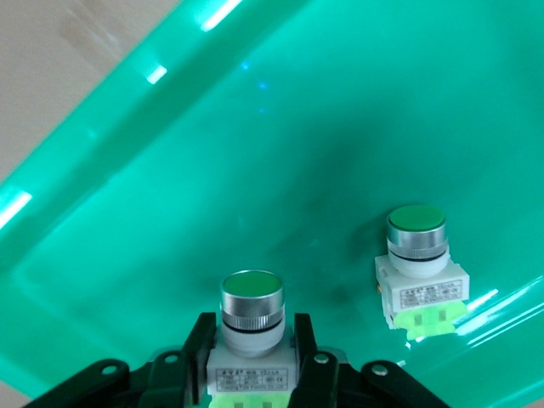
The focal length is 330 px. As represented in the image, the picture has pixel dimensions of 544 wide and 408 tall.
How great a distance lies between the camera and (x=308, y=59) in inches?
5.53

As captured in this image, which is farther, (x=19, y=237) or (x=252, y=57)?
(x=19, y=237)

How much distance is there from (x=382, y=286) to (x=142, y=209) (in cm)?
13.0

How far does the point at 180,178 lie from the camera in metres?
0.162

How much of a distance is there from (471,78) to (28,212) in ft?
0.700

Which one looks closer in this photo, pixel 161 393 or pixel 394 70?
pixel 161 393

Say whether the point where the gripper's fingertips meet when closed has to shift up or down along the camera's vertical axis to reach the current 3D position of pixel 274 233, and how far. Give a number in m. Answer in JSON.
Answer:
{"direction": "up", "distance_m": 0.049}

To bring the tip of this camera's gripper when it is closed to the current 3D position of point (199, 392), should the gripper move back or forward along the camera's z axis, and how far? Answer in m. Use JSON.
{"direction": "back", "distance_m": 0.036}

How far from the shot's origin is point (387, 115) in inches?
5.96

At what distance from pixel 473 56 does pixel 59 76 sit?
0.179 meters

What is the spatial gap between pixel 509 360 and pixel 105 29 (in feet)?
0.930

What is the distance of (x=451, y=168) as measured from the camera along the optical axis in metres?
0.163

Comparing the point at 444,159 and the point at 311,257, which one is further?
the point at 311,257

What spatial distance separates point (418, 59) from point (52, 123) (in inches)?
6.53

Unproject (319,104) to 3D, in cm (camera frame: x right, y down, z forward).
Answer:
(2.0, -4.7, 14.9)

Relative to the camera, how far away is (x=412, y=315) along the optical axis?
0.522ft

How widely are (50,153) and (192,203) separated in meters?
0.064

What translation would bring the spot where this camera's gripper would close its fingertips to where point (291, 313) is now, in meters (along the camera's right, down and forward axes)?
(0.020, 0.001, 0.034)

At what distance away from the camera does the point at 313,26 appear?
13.5 centimetres

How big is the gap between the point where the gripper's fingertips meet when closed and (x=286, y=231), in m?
0.053

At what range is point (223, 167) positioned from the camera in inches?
6.29

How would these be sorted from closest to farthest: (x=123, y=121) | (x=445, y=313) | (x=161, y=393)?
(x=161, y=393), (x=123, y=121), (x=445, y=313)

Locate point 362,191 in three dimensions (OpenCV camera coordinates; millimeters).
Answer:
(44, -8, 167)

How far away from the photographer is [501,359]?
207mm

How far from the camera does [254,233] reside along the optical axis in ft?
0.575

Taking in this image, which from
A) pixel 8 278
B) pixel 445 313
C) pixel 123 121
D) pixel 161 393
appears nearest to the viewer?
pixel 161 393

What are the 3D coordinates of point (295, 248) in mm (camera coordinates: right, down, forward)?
(11, 22, 180)
